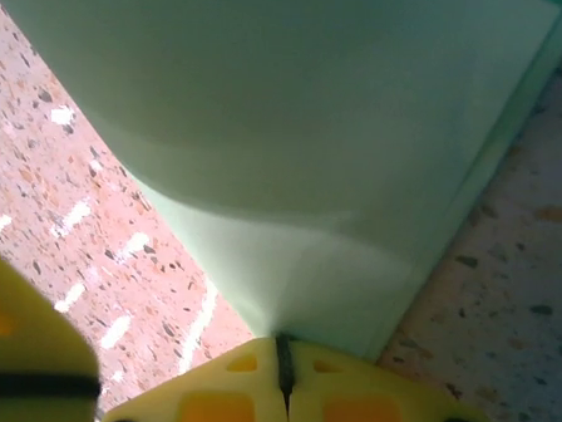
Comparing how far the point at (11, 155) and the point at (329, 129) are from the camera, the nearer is the point at (329, 129).
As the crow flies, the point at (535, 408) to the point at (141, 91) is 0.073 meters.
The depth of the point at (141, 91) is 0.076 meters.
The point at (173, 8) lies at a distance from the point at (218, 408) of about 0.056 meters.
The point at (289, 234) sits 0.075 meters from the camera.
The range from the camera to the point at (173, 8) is 0.063 meters.
